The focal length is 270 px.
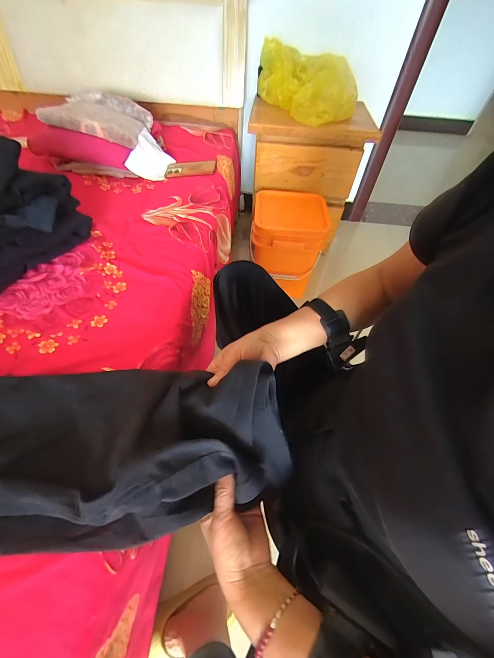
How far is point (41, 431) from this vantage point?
1.193 ft

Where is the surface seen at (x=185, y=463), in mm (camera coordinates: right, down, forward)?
(-65, 141, 285)

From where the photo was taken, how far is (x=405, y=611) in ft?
0.780

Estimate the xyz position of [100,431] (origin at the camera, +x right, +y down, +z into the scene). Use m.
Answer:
(-0.188, 0.132, 0.350)

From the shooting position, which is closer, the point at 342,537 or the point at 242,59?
the point at 342,537

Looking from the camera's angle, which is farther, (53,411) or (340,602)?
(53,411)

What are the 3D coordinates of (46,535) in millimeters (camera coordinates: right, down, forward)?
(-228, 235, 309)

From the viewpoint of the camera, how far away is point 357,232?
4.543ft

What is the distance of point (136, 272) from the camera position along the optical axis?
1.965 ft

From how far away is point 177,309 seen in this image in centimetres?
53.4

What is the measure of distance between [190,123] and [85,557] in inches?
50.36

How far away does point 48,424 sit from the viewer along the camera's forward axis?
0.369m

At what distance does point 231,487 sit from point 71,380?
287mm

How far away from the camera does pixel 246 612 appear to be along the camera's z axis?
0.845ft

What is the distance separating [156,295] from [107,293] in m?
0.112

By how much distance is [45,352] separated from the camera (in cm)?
47.9

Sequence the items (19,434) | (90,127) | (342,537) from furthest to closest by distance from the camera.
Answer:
(90,127)
(19,434)
(342,537)

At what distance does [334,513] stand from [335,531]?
0.016 m

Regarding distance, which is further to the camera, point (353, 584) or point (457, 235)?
point (353, 584)

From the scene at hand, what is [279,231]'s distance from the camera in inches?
32.08

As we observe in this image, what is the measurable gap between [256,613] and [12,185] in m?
0.772

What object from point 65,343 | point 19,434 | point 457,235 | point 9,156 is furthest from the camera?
point 9,156

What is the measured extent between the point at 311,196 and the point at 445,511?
969mm
